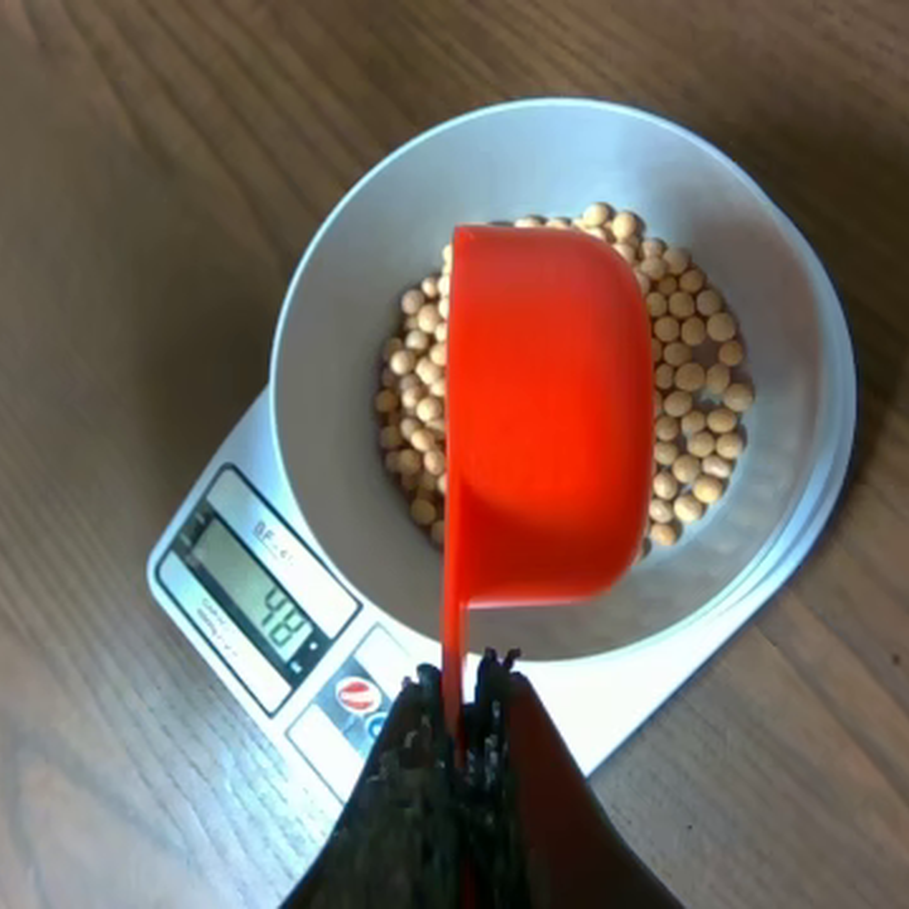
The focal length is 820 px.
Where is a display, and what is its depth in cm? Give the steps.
Position in the image: (223, 556)
Endpoints: (198, 536), (300, 645)
Apparent size = sqrt((300 - 198)^2 + (645 - 536)^2) = 149 px
Actual size: about 5.1 cm
Distance = focal length * actual size / apparent size = 820 * 5.1 / 149 = 28.1 cm
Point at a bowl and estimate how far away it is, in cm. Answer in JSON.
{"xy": [546, 155], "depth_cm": 18.5}
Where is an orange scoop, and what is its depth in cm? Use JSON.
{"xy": [546, 369], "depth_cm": 10.2}
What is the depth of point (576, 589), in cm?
10.4
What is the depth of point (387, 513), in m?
0.207
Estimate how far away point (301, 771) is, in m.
0.264
